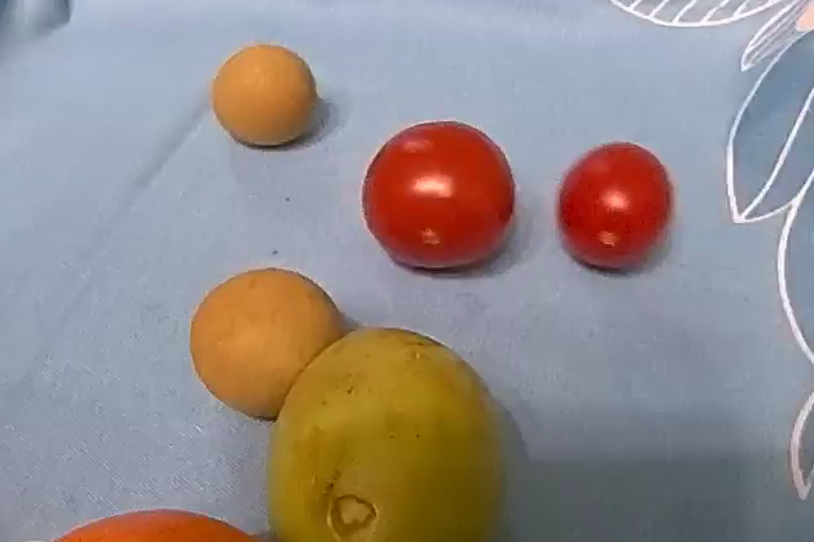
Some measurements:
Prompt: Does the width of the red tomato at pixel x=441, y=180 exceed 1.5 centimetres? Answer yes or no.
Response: Yes

